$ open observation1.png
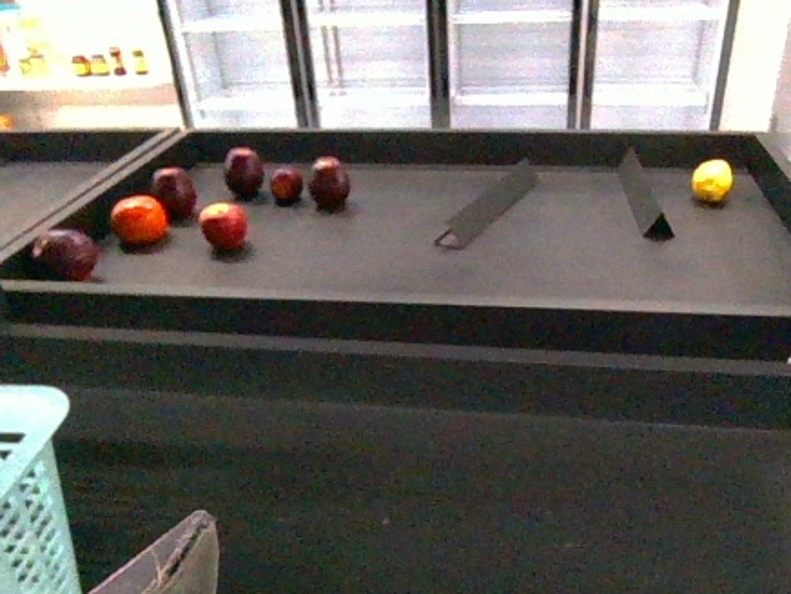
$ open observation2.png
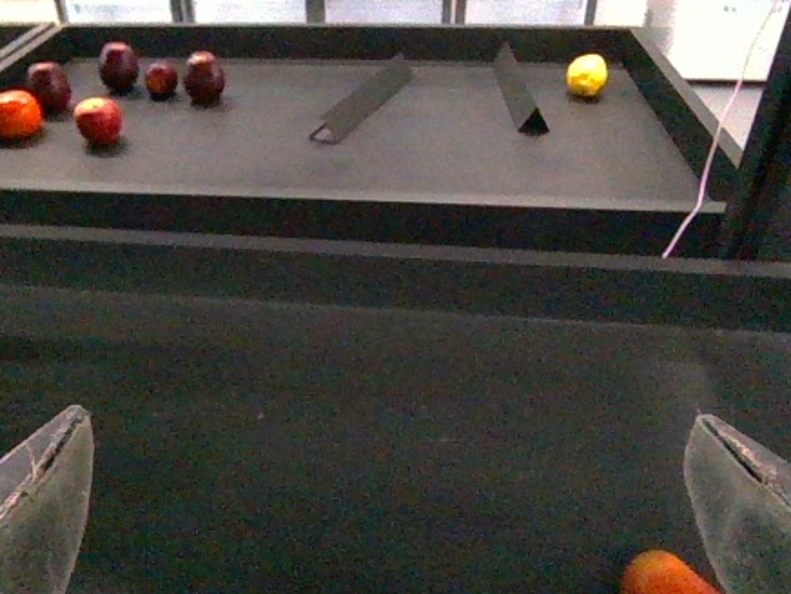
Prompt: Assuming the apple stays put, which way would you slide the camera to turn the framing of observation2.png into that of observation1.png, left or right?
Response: left

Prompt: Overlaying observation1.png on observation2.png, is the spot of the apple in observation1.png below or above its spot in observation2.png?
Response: below

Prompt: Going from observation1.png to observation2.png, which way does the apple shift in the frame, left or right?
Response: left

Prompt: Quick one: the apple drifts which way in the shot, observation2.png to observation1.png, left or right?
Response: right

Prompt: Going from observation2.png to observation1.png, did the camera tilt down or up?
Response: up

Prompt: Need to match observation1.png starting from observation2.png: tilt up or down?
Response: up

